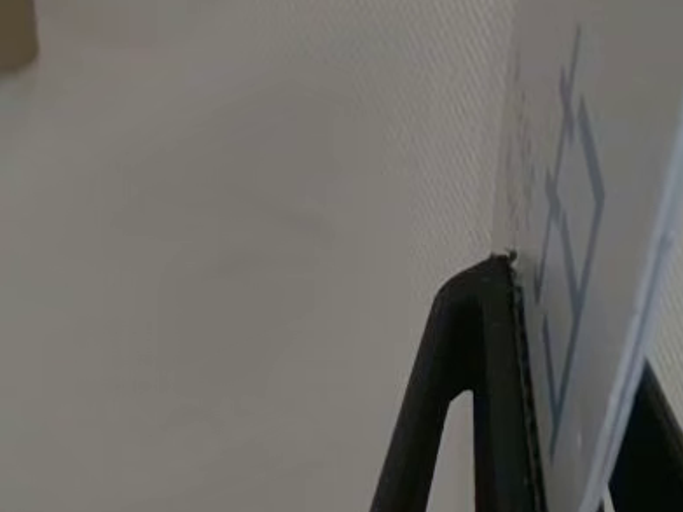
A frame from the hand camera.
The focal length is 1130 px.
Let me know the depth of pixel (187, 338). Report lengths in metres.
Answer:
0.28 metres
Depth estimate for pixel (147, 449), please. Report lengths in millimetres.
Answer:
320 millimetres
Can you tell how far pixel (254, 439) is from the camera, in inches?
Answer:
11 inches
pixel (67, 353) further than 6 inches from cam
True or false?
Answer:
true
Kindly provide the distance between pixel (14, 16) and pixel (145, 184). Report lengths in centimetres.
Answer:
5 centimetres
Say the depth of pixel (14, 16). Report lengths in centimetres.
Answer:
26 centimetres
